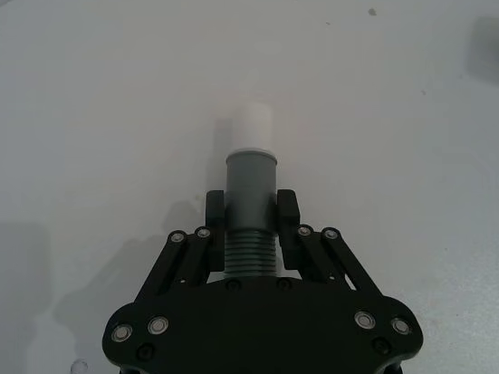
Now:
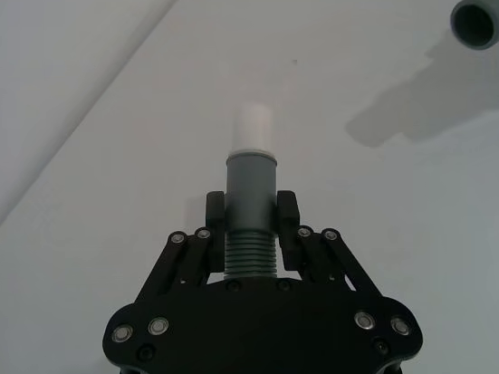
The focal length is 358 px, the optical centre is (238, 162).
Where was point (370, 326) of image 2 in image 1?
on the gripper
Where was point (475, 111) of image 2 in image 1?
out of view
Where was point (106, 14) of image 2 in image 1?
out of view
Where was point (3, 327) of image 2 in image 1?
out of view
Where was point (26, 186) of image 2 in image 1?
out of view
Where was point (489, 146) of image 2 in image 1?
out of view
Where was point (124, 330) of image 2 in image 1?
on the gripper
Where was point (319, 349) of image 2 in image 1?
on the gripper
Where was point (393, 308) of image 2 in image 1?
on the gripper
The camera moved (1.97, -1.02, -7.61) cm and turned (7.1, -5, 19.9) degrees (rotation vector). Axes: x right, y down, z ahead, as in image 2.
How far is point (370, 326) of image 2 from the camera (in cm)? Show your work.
In image 1: it moves with the camera, so can't triangulate
Depth ≈ 8.9 cm
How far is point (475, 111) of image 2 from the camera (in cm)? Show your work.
In image 1: out of view, so can't triangulate
Depth ≈ 23.4 cm
